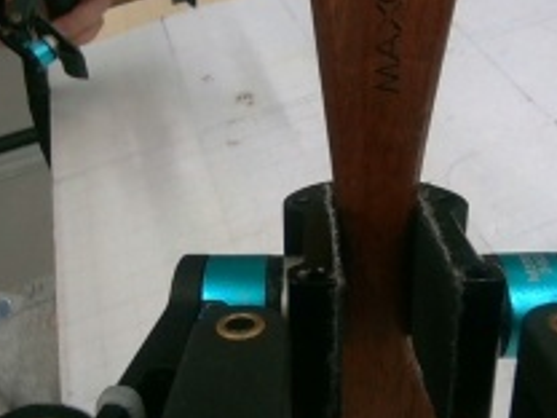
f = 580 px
Estimate the camera's range to the handle near (386, 52).
A) 12.0 cm
B) 7.7 cm
Answer: B)
How far is the surface at (386, 137) from me, looking through this camera?
A) 5.7 cm
B) 3.8 cm
C) 12.2 cm
D) 8.3 cm
Answer: D)
Of the surface at (17, 207) and the surface at (453, 210), which is a longer way from the camera?
A) the surface at (17, 207)
B) the surface at (453, 210)
Answer: A)
Tell me how far into the scene the surface at (384, 71) sits, measured from the camera.
A) 5.5 cm
B) 2.8 cm
C) 3.9 cm
D) 7.8 cm
Answer: D)
Determine the distance from the handle near (386, 52) to the surface at (14, 194).
A) 312.2 cm
B) 664.4 cm
C) 146.7 cm
Answer: C)
